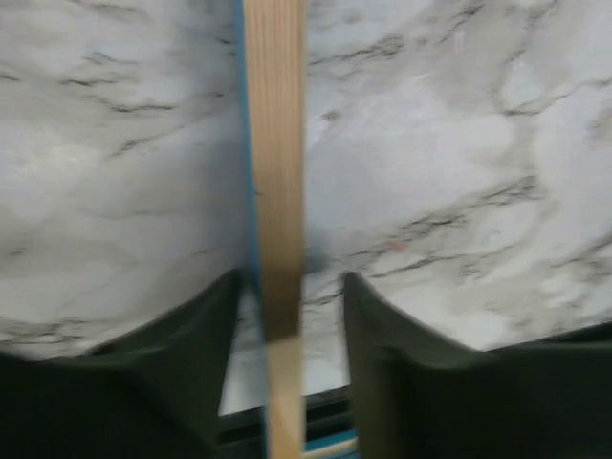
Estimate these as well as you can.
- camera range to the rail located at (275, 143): 4.0 in
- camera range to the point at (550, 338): 9.7 in
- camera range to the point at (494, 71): 5.4 in
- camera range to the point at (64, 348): 5.8 in
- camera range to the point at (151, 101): 4.4 in
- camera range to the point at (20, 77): 3.9 in
